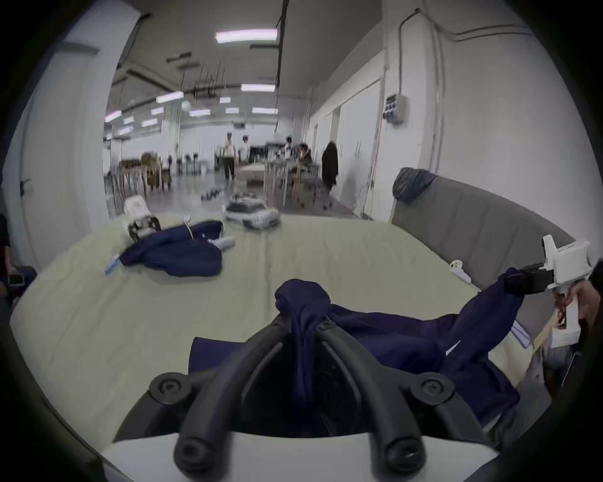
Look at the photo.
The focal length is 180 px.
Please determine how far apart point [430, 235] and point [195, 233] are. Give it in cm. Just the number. 109.2
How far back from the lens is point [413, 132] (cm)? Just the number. 151.0
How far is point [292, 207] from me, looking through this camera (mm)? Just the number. 3043
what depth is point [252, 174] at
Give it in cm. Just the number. 444.7
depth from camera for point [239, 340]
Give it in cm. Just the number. 29.5
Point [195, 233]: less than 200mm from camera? No.
